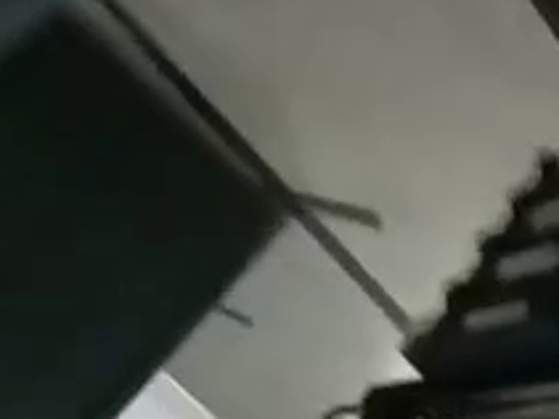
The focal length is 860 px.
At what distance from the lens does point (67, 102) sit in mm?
1795

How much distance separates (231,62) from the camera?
173.4cm

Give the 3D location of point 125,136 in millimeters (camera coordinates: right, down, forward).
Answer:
(-299, -142, 1849)

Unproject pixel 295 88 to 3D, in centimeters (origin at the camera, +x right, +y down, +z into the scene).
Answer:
(3.8, -22.4, 167.1)

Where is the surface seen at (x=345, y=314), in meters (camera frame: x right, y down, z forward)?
(0.164, 0.253, 2.075)

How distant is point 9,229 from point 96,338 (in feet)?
0.811

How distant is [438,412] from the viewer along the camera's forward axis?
46.4 cm

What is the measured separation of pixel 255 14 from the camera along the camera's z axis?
1600 mm

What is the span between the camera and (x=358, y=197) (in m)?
1.772

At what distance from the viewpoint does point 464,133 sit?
1481 millimetres

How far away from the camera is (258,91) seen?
1745 millimetres

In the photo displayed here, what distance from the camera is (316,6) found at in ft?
4.913

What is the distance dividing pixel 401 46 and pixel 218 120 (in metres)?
0.570

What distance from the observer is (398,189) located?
1.683 metres

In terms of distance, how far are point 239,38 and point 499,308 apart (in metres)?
1.290

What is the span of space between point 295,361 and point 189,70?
0.924m
